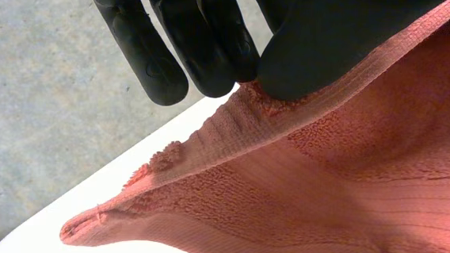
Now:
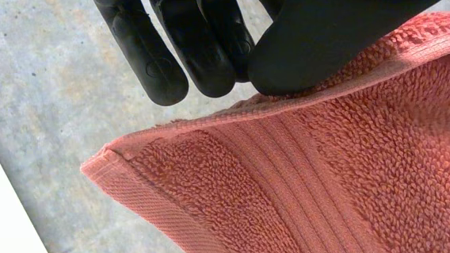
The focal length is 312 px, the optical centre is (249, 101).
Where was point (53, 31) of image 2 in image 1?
out of view
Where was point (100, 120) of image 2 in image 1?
out of view
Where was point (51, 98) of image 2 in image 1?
out of view
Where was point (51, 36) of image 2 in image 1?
out of view
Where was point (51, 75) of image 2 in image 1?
out of view
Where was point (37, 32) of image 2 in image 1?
out of view
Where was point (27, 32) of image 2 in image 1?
out of view
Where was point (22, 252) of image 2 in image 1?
out of view
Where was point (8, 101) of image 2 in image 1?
out of view
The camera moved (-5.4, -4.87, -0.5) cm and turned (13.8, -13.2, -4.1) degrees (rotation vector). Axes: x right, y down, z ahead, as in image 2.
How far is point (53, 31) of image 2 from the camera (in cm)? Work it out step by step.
Same point in image 1: out of view, so can't triangulate
Estimated depth ≈ 61.0 cm
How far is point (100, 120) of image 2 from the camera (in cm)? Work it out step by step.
Same point in image 1: out of view, so can't triangulate
Estimated depth ≈ 61.2 cm
